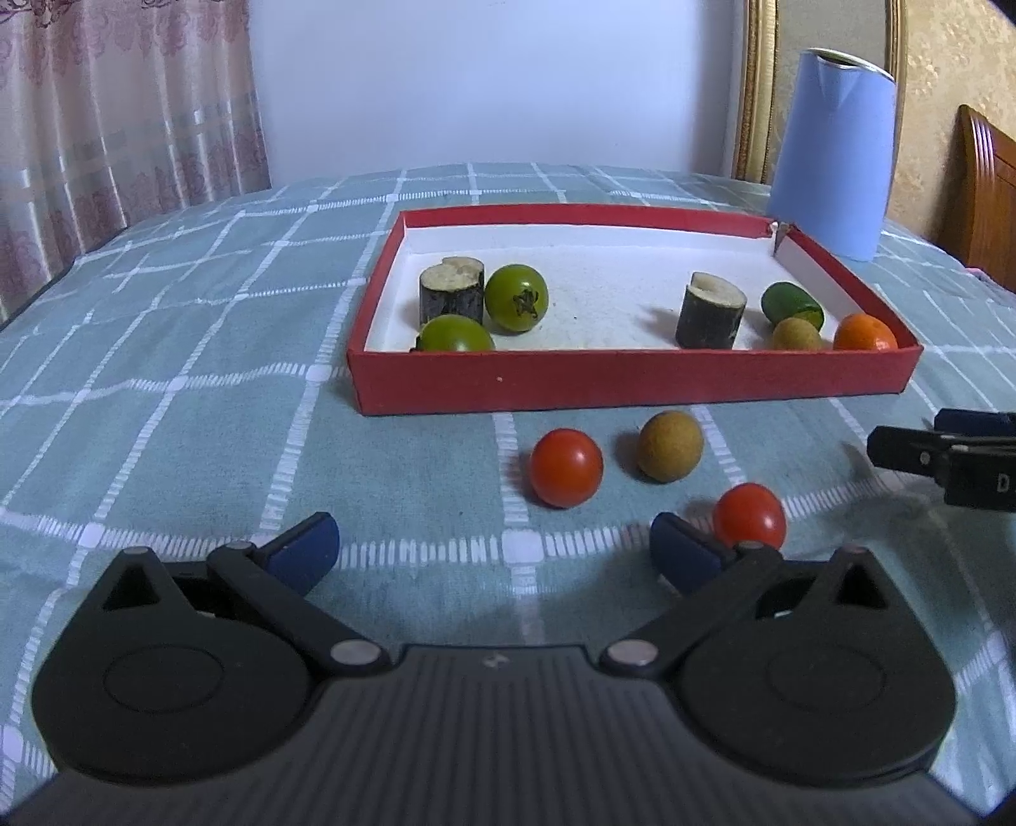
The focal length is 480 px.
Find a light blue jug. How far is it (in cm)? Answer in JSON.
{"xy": [834, 164], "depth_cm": 35.5}
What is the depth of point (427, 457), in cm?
18.4
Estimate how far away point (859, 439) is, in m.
0.185
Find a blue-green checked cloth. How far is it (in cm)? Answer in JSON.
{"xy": [178, 411], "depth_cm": 20.5}
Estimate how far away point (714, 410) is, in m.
0.204
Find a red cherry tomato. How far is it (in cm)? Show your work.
Location: (566, 462)
Endpoints: (566, 428), (566, 507)
Size in pixels = 507 - 428 = 79 px
Physical size: about 2.7 cm
Distance = focal length * physical size / size in pixels = 480 * 2.7 / 79 = 16.4 cm
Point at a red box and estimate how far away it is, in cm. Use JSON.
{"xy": [647, 371], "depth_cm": 19.0}
